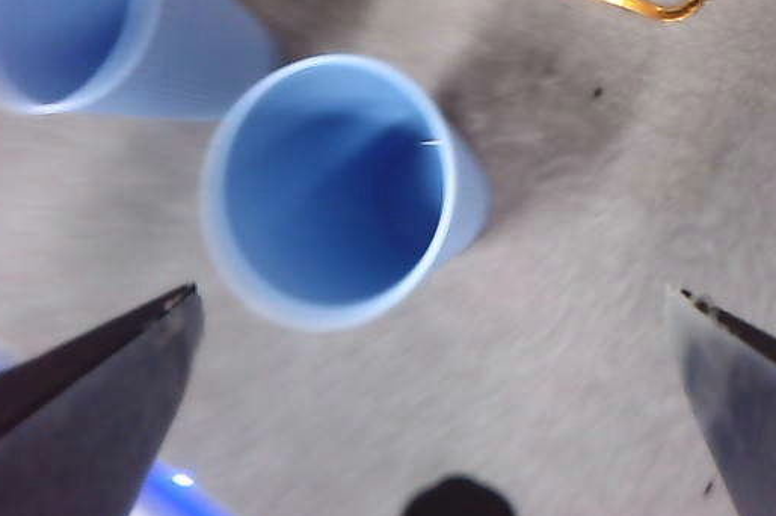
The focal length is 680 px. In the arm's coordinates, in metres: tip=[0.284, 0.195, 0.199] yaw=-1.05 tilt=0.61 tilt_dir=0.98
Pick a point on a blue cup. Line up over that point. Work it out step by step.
Blue cup: pixel (97, 20)
Where the gripper would land: (571, 311)
Gap right in the image ≈ -0.202 m
Gap up in the image ≈ 0.126 m
Image right, in the arm's axes = (cos(yaw), sin(yaw)) = (cos(-1.05), sin(-1.05)) = (0.498, -0.867)
Image up, in the arm's axes = (-sin(yaw), cos(yaw)) = (0.867, 0.498)
Move = gap right × image right + gap up × image up = -0.202 × (0.498, -0.867) + 0.126 × (0.867, 0.498) = (0.009, 0.238) m
Target = tip + move = (0.284, 0.195) + (0.009, 0.238) = (0.293, 0.433) m
Length of the move = √(0.009² + 0.238²) = 0.238 m
Lined up already (within 0.02 m)? 0.238 ≥ 0.02, so no
